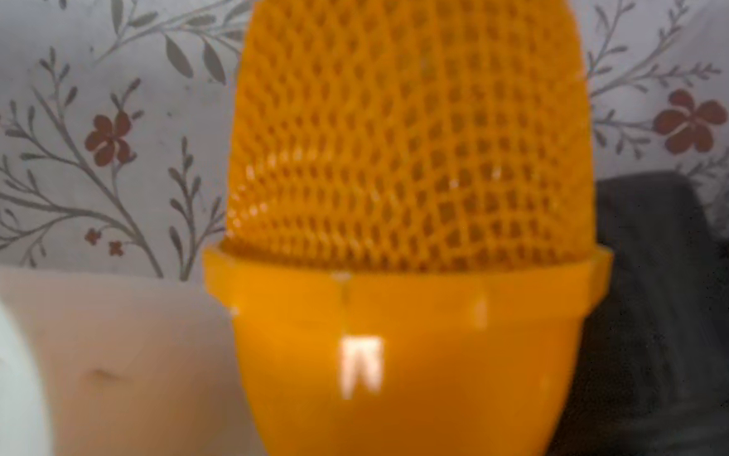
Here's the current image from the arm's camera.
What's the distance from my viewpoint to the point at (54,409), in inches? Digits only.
2.4
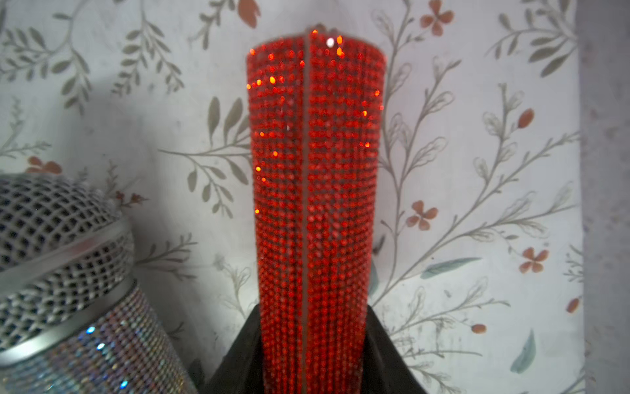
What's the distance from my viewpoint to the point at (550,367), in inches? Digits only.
4.8
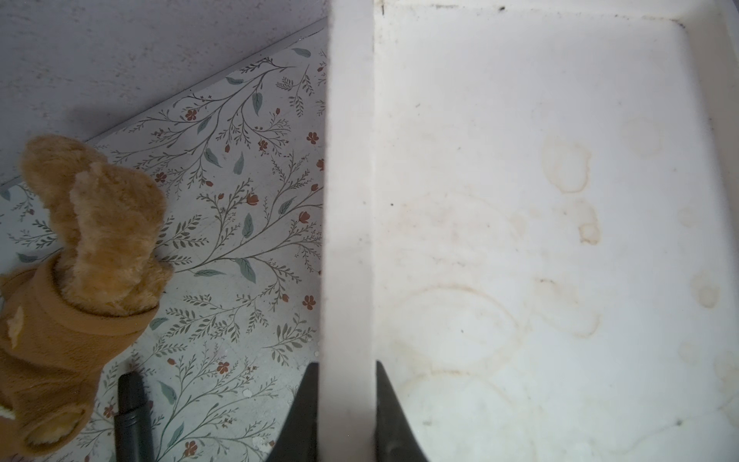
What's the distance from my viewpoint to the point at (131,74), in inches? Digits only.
12.8
